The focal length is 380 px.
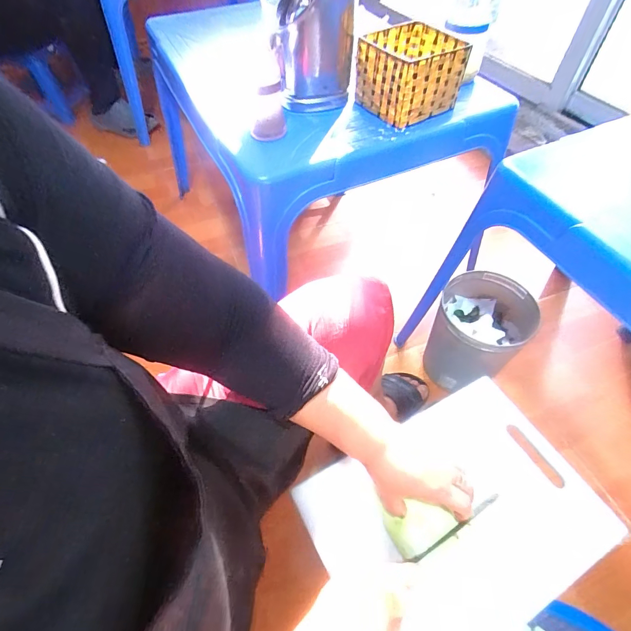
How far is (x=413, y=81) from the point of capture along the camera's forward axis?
1.777ft

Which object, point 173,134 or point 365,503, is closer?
point 365,503

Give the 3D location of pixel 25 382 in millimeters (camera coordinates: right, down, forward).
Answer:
(-118, 27, 156)

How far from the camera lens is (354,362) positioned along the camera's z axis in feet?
1.52

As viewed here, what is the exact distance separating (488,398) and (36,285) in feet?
1.89

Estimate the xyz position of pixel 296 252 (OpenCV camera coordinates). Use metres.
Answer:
(-0.056, -0.187, 1.137)

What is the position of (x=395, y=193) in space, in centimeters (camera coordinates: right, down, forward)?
(26.6, -40.1, 126.3)

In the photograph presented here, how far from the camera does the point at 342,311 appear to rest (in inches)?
17.60

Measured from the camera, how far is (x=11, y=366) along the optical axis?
0.498ft

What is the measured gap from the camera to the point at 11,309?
0.16 metres

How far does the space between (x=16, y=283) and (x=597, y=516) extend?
639 millimetres

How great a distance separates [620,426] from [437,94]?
2.584 feet

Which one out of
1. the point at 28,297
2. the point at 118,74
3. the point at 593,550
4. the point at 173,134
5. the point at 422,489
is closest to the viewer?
the point at 28,297

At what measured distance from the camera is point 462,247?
0.67 meters

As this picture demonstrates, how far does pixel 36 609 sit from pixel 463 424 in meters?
0.52

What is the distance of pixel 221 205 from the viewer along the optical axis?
1.28 meters

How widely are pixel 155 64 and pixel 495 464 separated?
3.361ft

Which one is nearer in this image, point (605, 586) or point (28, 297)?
point (28, 297)

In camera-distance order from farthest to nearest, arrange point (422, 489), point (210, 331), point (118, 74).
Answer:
1. point (118, 74)
2. point (422, 489)
3. point (210, 331)

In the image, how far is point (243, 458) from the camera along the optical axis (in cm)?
41.0

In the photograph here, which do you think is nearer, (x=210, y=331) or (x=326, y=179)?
(x=210, y=331)

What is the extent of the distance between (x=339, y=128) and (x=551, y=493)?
0.60 meters

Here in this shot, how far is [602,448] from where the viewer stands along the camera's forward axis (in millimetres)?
790
